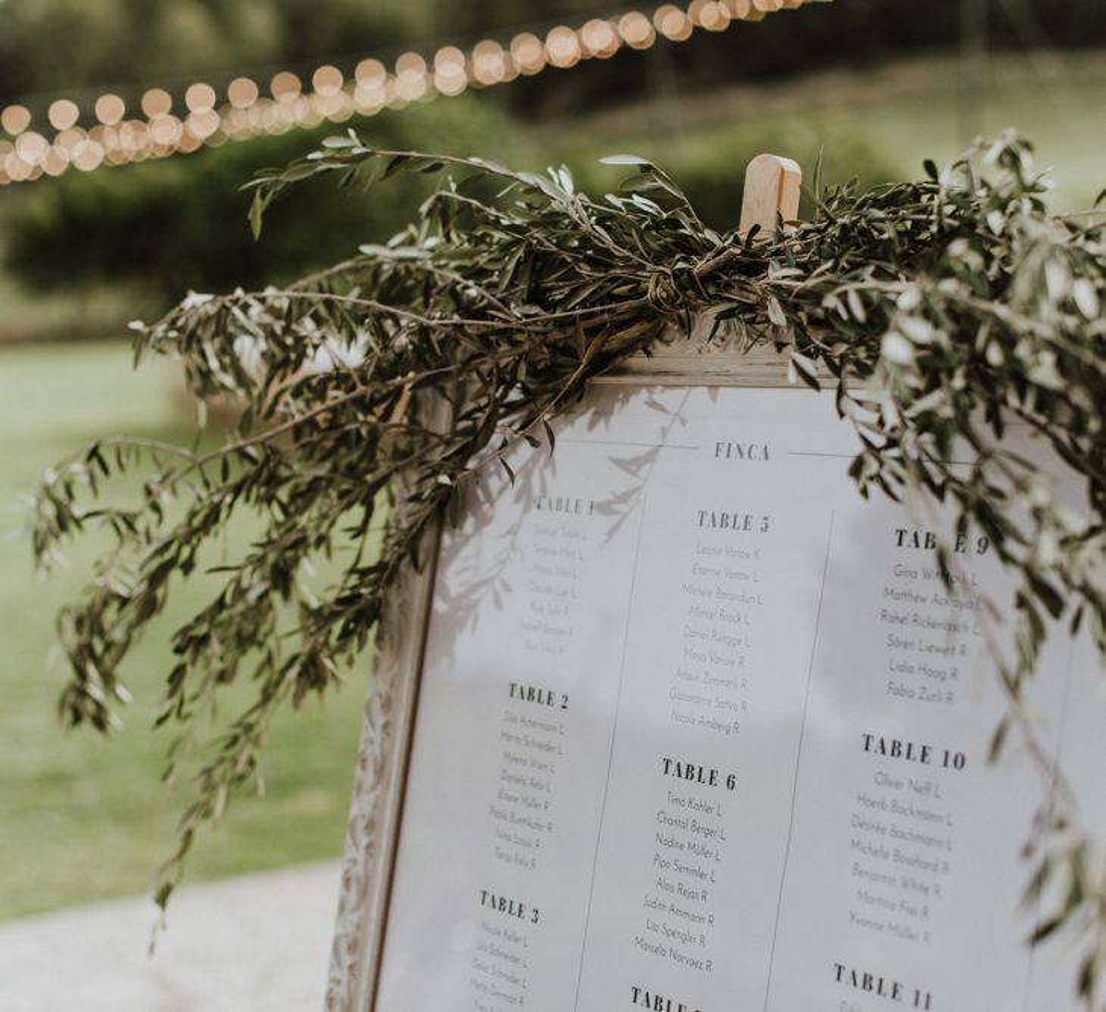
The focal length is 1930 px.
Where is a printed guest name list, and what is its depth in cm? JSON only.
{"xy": [705, 735], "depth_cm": 144.3}
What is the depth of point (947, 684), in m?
1.333
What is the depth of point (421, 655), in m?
1.655
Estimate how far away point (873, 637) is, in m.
1.366
